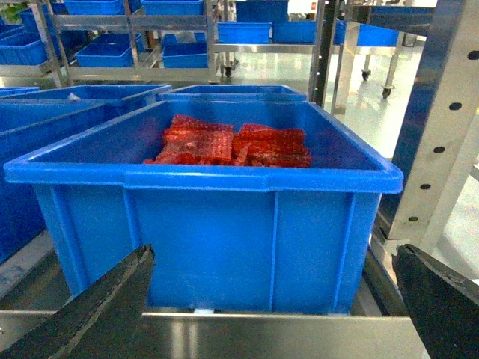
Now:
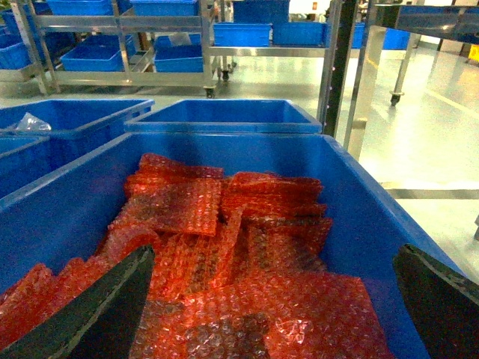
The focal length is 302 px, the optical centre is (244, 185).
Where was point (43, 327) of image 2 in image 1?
on the gripper
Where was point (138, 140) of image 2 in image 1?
[170, 106]
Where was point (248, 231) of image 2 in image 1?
[252, 163]
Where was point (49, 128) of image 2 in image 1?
hidden
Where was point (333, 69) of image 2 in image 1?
[319, 56]
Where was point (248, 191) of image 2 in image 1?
[252, 136]
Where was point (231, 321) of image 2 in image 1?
hidden
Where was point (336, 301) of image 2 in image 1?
hidden
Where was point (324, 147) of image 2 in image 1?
[308, 109]
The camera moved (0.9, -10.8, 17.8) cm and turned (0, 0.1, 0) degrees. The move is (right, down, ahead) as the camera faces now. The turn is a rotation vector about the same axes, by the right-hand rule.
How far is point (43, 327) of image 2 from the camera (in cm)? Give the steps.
In image 1: it moves with the camera, so can't triangulate
Depth ≈ 6.3 cm
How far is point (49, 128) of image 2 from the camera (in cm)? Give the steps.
In image 1: hidden, so can't triangulate
Depth ≈ 80.4 cm
